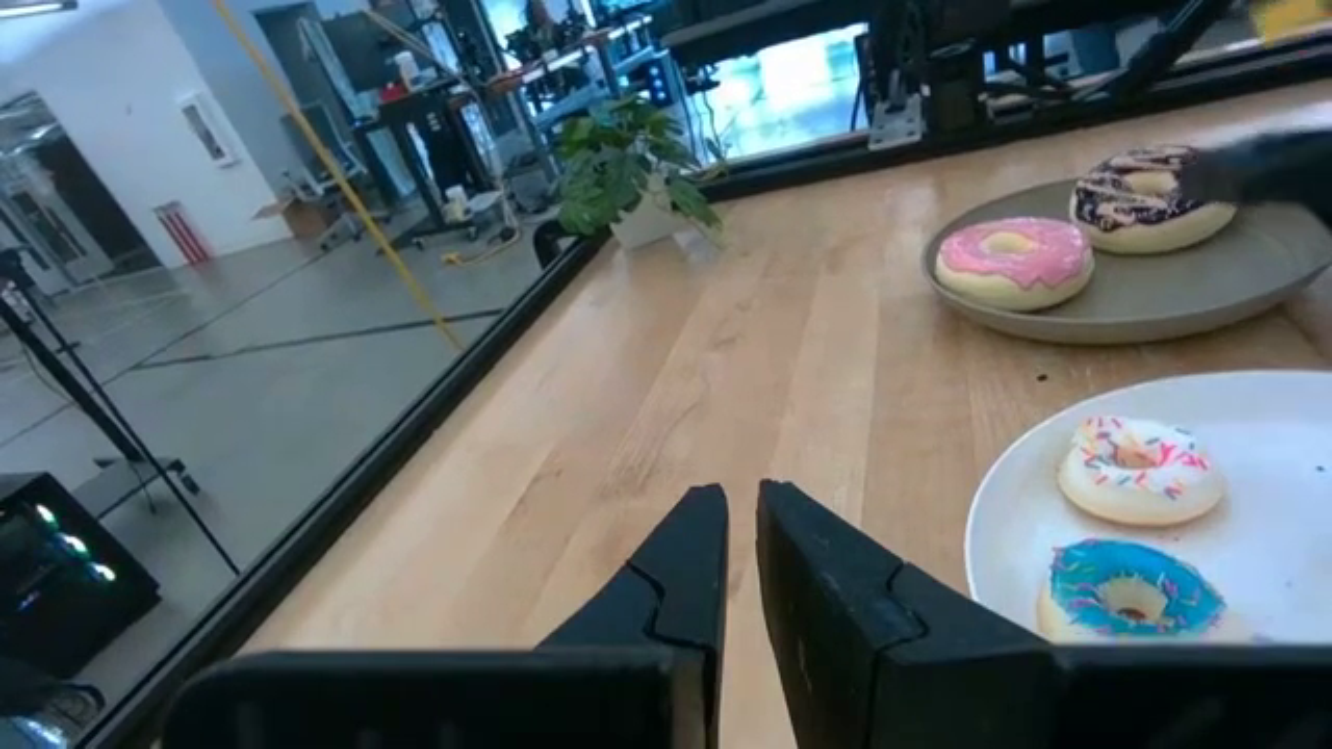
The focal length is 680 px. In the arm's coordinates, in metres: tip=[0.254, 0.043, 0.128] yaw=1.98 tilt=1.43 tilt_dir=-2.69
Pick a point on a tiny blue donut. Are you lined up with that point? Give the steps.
Tiny blue donut: pixel (1120, 593)
Where the gripper would land, going straight down: below the image
Offset right in the image ≈ 0.103 m
Offset up in the image ≈ 0.070 m
Image right, in the arm's axes = (cos(yaw), sin(yaw)) = (cos(1.98), sin(1.98)) = (-0.398, 0.917)
Image up, in the arm's axes = (-sin(yaw), cos(yaw)) = (-0.917, -0.398)
Move = offset right * image right + offset up * image up = 0.103 * (-0.398, 0.917) + 0.070 * (-0.917, -0.398) = (-0.105, 0.067) m
Goal = tip + move = (0.254, 0.043) + (-0.105, 0.067) = (0.149, 0.110) m
Length of the move = sqrt((-0.105)^2 + 0.067^2) = 0.125 m
Lined up (within 0.02 m)? 0.125 >= 0.02, so no
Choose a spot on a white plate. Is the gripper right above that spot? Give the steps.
White plate: pixel (1256, 544)
Where the gripper would land, going straight down: below the image
Offset right in the image ≈ 0.160 m
Offset up in the image ≈ 0.091 m
Image right, in the arm's axes = (cos(yaw), sin(yaw)) = (cos(1.98), sin(1.98)) = (-0.398, 0.917)
Image up, in the arm's axes = (-sin(yaw), cos(yaw)) = (-0.917, -0.398)
Move = offset right * image right + offset up * image up = 0.160 * (-0.398, 0.917) + 0.091 * (-0.917, -0.398) = (-0.147, 0.111) m
Goal = tip + move = (0.254, 0.043) + (-0.147, 0.111) = (0.107, 0.154) m
Length of the move = sqrt((-0.147)^2 + 0.111^2) = 0.184 m
Lined up (within 0.02 m)? 0.184 >= 0.02, so no
